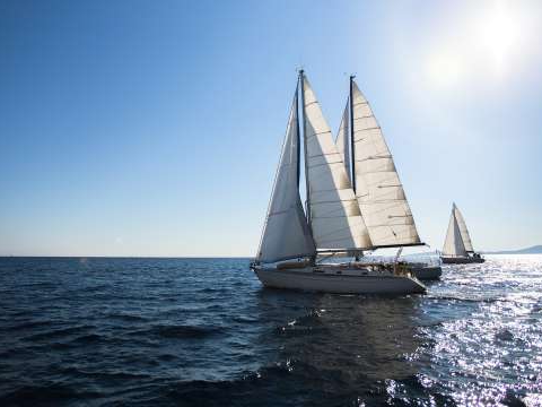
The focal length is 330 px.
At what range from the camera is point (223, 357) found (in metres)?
11.1

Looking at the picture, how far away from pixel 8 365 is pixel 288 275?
19.2 metres

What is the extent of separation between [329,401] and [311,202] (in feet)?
68.0

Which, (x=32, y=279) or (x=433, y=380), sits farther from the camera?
(x=32, y=279)

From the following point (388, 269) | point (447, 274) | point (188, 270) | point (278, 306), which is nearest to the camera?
point (278, 306)

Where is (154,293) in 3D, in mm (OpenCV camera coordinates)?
(-10030, 7693, 27867)

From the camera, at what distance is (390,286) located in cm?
2553

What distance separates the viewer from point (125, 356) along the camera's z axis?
10712 millimetres

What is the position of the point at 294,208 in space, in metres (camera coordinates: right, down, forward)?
(1.81, 0.42, 27.21)

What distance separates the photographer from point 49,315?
1676cm

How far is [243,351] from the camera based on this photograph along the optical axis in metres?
11.9

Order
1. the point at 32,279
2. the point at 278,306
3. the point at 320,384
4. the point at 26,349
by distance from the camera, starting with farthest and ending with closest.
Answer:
the point at 32,279, the point at 278,306, the point at 26,349, the point at 320,384

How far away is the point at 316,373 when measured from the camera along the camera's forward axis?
9766 millimetres

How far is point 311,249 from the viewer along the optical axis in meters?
27.2

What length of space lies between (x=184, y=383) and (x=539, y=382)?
9564mm

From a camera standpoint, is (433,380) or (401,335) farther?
(401,335)

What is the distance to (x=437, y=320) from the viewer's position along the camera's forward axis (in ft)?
59.2

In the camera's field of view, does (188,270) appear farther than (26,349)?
Yes

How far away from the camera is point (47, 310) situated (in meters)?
18.4

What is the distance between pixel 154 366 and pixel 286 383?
160 inches

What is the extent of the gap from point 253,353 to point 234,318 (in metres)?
6.26

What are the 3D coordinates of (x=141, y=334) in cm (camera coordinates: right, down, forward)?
(-550, 554, 1377)

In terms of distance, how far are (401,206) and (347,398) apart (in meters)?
26.2
